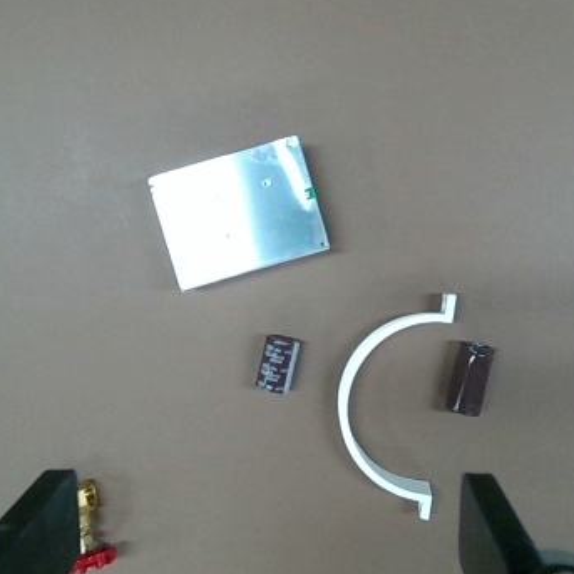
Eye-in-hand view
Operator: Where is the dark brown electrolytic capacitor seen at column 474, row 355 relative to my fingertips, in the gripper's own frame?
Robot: right: 5.9 in, then down: 2.0 in, then forward: 15.4 in
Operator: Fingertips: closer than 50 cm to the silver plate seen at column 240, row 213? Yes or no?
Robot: yes
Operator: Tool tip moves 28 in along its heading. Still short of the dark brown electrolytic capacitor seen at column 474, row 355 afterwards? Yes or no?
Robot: no
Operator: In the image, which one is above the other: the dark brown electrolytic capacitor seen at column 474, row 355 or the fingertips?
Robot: the dark brown electrolytic capacitor seen at column 474, row 355
